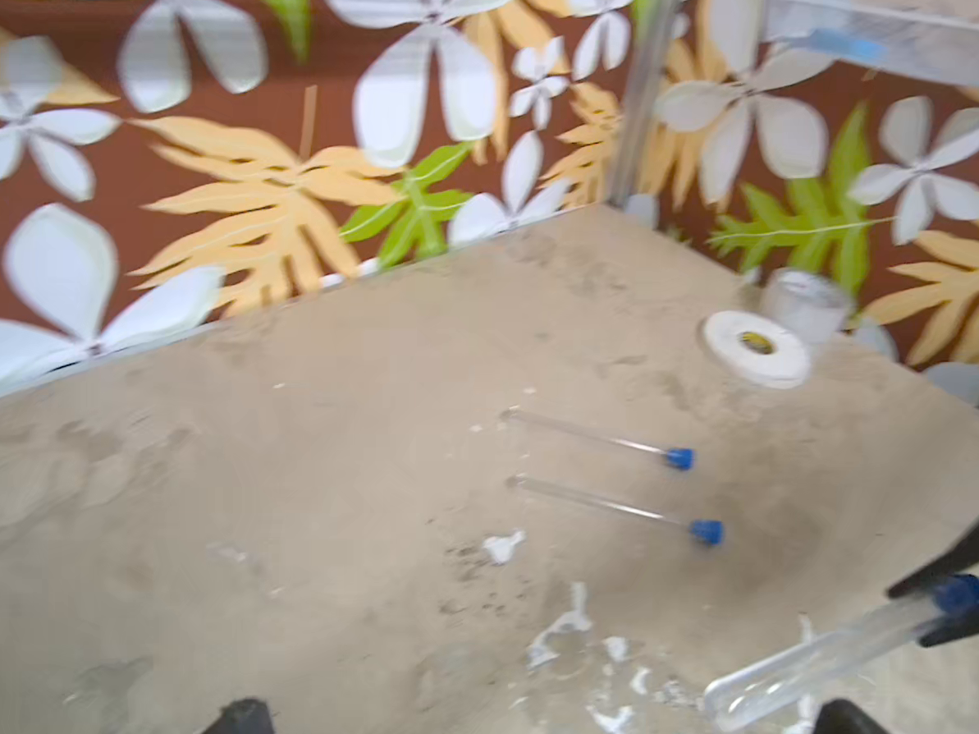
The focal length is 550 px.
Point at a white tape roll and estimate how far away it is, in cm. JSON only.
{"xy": [752, 343], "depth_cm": 62.3}
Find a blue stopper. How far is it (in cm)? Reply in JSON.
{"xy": [703, 528], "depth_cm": 41.7}
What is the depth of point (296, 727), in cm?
28.5
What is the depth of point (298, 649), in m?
0.312
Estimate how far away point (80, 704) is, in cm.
27.4
